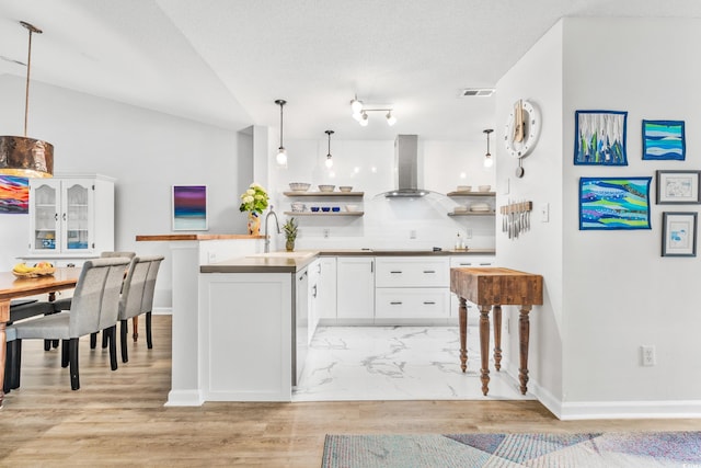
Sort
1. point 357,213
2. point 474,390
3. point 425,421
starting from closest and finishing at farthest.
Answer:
point 425,421
point 474,390
point 357,213

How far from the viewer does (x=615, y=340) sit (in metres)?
2.28

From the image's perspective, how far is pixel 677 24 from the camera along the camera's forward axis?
7.49 ft

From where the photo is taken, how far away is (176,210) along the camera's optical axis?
5270 millimetres

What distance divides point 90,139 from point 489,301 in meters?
5.60

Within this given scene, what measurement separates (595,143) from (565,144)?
0.17 meters

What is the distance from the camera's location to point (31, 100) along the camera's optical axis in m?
5.16

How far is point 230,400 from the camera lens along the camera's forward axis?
246 centimetres

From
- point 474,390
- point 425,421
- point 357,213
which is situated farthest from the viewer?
point 357,213

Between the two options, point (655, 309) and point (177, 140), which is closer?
point (655, 309)

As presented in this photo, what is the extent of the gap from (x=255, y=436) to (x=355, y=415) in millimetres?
592

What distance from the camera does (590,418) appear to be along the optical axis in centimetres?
225

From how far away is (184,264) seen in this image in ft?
7.95

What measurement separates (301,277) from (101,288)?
1.55 metres

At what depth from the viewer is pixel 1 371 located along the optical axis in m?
2.35

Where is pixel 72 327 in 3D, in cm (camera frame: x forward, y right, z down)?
(269, -199, 67)

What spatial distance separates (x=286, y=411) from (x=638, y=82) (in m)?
2.95

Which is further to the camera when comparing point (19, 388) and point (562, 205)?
point (19, 388)

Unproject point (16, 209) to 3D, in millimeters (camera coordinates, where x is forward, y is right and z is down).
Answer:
(5094, -4516, -326)

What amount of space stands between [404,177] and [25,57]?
452 cm

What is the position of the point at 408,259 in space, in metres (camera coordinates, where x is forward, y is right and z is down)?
(4.54, 0.69, 0.30)

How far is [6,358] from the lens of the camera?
8.58 ft

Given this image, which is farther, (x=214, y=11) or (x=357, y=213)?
(x=357, y=213)
